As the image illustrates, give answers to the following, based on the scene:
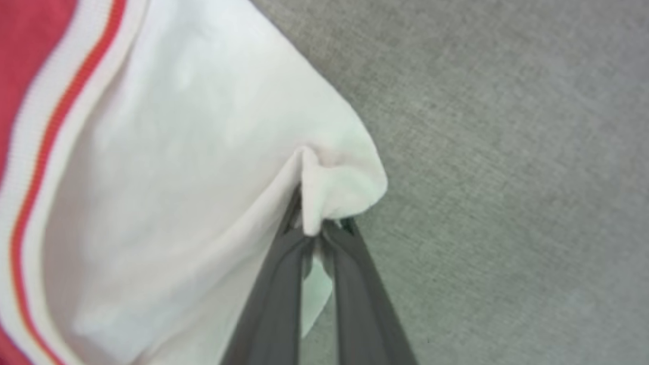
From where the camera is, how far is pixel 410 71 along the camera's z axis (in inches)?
3.27

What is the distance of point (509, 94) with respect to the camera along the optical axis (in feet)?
0.295

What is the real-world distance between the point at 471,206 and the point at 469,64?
4.6 cm

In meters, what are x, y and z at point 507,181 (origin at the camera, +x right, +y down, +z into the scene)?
(0.061, -0.001, 0.099)

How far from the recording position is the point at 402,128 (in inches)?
3.46

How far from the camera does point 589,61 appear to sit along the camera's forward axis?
0.300ft

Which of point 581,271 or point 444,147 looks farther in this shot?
point 581,271

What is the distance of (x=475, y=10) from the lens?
3.18 inches

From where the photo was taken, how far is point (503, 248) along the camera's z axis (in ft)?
0.355

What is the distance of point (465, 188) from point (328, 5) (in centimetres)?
7.0

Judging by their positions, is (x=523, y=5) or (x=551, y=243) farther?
(x=551, y=243)

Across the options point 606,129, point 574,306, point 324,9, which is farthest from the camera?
point 574,306

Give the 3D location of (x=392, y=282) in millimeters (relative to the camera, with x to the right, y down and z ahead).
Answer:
(24, 36, 106)

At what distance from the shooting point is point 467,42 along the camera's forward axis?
0.273 feet

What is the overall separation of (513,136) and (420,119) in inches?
1.29

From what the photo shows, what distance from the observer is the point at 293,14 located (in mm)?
77

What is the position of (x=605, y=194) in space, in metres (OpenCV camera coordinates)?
(0.104, 0.004, 0.108)

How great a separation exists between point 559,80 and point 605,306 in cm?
10.8

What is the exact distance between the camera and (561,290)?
0.121 m

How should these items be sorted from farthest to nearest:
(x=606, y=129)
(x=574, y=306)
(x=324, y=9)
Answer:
(x=574, y=306), (x=606, y=129), (x=324, y=9)

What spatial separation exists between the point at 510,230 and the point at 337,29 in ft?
0.296

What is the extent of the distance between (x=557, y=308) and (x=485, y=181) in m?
0.075

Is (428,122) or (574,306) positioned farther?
(574,306)
